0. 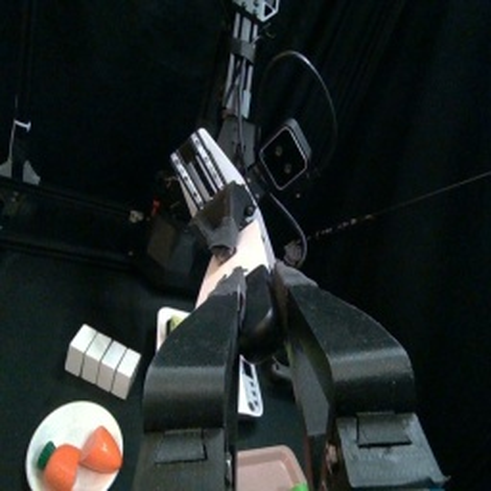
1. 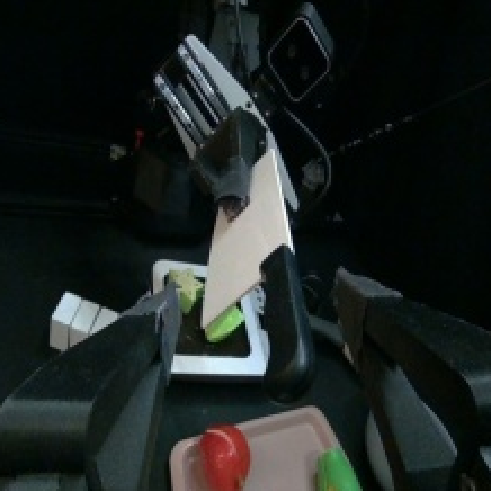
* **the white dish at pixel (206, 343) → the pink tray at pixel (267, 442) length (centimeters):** 11.2
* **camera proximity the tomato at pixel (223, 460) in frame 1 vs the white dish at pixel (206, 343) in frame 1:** tomato
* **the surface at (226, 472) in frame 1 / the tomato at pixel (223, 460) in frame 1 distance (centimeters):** 0.8
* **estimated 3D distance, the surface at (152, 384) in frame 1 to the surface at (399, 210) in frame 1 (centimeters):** 60.1
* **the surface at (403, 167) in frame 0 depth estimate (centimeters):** 56.7
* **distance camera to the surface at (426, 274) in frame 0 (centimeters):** 55.1
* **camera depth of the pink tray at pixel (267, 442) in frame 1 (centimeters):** 41.1
